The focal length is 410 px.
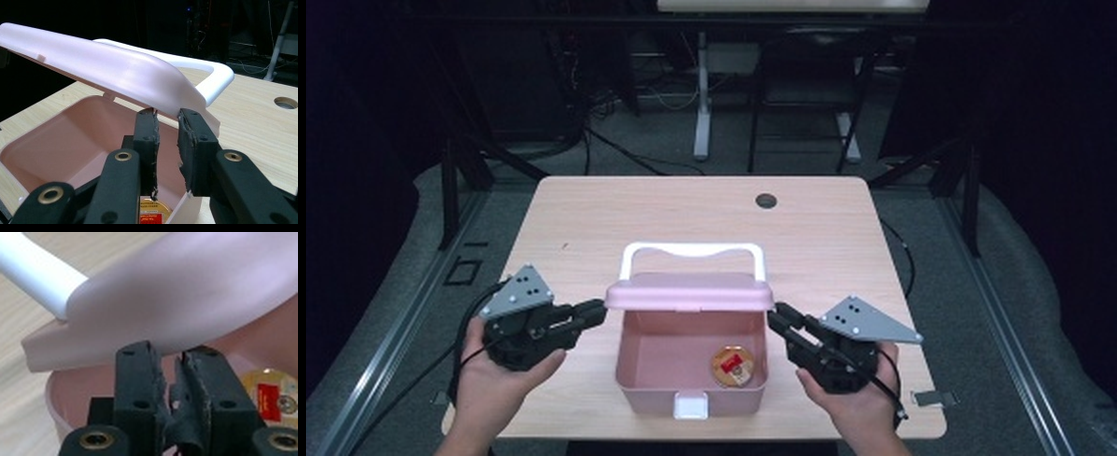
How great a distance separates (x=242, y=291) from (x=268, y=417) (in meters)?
0.261

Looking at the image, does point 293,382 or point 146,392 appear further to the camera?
point 293,382

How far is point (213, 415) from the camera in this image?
77mm

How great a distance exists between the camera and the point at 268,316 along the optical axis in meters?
0.357

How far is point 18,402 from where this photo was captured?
0.359m

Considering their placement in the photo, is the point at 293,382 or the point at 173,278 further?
the point at 293,382

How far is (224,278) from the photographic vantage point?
0.094 m

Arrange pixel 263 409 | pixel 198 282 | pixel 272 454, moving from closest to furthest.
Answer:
pixel 272 454, pixel 198 282, pixel 263 409

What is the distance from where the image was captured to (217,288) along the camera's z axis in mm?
94

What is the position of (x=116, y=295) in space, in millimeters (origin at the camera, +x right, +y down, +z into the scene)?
(-9, -13, 112)

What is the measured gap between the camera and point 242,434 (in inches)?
3.06

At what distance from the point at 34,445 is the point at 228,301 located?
279 mm

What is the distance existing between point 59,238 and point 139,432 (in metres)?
0.482

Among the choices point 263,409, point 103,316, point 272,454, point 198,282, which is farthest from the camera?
point 263,409

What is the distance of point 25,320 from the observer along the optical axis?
424mm

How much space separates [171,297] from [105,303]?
0.028m

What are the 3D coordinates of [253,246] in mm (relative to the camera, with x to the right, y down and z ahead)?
(24, -22, 95)

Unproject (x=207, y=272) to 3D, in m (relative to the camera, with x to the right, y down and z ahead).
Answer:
(0.013, -0.016, 0.093)

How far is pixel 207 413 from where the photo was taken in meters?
0.080

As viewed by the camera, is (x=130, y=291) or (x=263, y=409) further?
(x=263, y=409)

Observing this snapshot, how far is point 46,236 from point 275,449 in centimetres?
50.1

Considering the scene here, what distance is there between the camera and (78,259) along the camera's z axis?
1.624 ft

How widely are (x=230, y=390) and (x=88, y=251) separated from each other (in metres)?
0.449
